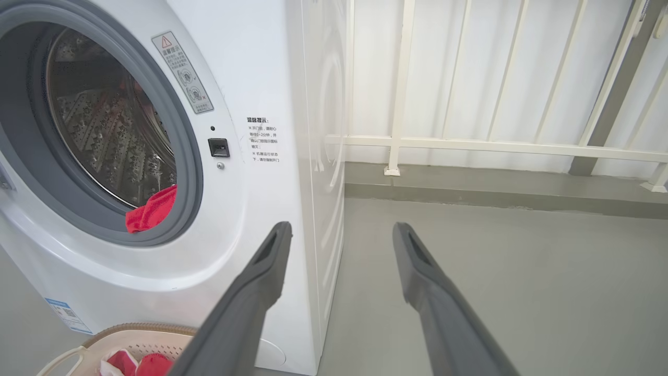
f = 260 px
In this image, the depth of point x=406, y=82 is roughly 1.03 m.
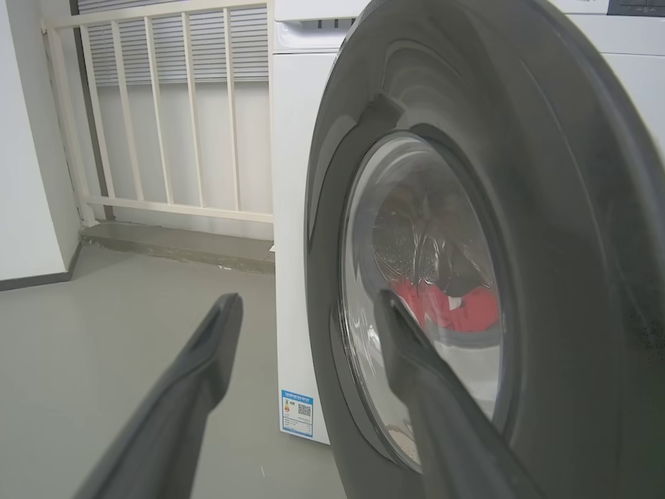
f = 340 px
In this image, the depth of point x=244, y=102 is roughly 1.38 m.
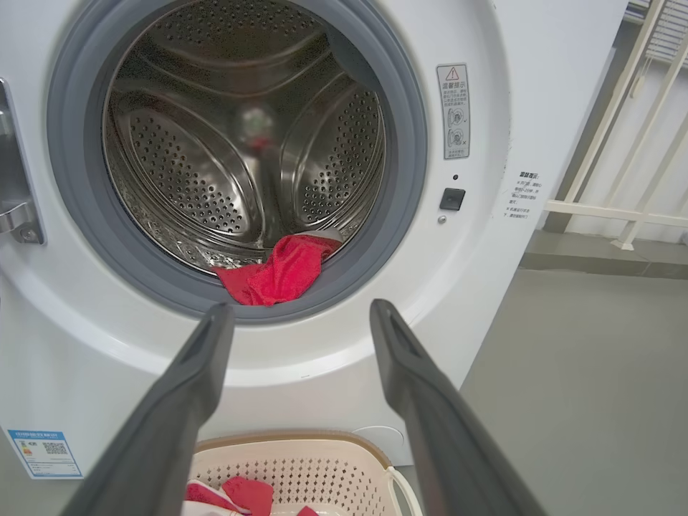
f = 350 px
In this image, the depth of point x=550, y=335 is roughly 1.02 m.
